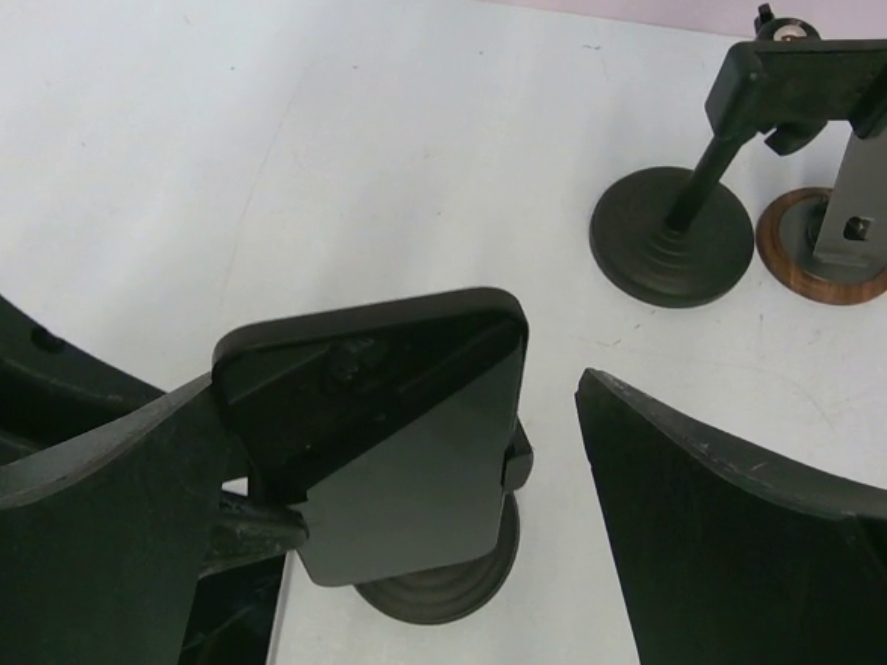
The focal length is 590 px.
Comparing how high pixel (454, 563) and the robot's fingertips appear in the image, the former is lower.
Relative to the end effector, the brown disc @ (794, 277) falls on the right.
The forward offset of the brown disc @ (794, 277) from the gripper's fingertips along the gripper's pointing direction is 0.19 m.
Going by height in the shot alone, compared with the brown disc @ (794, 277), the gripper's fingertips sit lower.
